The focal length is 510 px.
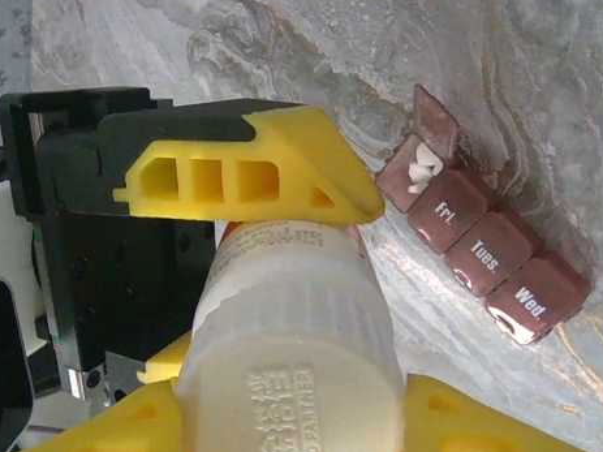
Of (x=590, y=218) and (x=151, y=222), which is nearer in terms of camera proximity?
(x=151, y=222)

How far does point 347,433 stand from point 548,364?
0.711ft

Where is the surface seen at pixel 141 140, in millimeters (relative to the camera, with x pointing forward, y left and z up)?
(120, 39, 21)

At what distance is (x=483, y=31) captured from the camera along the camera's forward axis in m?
0.248

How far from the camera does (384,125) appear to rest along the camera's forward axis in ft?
0.969

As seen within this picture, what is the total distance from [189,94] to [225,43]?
0.195 feet

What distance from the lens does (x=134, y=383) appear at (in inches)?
5.67

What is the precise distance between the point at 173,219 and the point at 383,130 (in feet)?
0.537

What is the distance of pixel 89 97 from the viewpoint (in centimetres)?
14.6

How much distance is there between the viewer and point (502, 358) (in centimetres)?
27.5

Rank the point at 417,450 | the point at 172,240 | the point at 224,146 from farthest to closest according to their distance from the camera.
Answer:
the point at 172,240 > the point at 224,146 > the point at 417,450

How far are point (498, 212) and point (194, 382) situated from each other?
196 mm

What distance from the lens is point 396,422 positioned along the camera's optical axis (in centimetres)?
8.0

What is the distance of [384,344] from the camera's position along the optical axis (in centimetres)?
8.7

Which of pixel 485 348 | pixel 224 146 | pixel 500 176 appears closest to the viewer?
pixel 224 146

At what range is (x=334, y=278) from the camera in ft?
0.316

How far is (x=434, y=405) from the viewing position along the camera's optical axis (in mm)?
82

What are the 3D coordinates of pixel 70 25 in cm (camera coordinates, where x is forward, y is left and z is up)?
(51.7, 24.1, 21.0)

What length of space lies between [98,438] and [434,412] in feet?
0.163

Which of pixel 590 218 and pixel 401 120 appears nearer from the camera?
pixel 590 218

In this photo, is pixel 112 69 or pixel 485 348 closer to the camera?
pixel 485 348

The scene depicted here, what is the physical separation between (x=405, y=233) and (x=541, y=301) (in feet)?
0.287

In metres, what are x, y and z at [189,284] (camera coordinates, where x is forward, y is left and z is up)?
(0.182, 0.040, -0.021)
